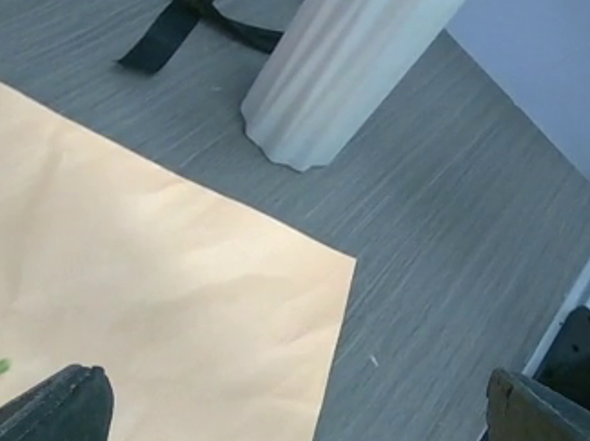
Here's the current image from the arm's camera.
Query: Estimate how far from the lens the point at x=206, y=354 is.
Result: 16.9 inches
Query: Estimate how far from the lens the point at x=525, y=258 is.
Result: 24.1 inches
Query: Estimate how far from the lens the point at x=215, y=251 is.
Result: 18.5 inches
Query: Estimate how far from the lens the point at x=127, y=242 is.
Result: 17.5 inches
Query: Estimate how far from the lens the point at x=552, y=303 is.
Result: 23.6 inches
